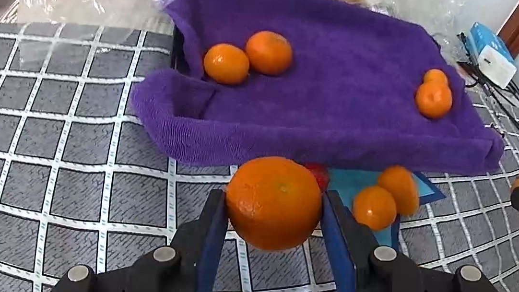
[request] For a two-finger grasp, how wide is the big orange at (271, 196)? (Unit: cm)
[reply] 3.7 cm or so.
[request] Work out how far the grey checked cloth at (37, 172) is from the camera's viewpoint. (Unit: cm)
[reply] Depth: 14.8 cm.
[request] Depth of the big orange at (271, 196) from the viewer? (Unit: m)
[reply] The camera is 0.106 m from the big orange at (271, 196).
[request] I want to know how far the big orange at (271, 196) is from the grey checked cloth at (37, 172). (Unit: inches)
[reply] Straight line: 6.4 in.
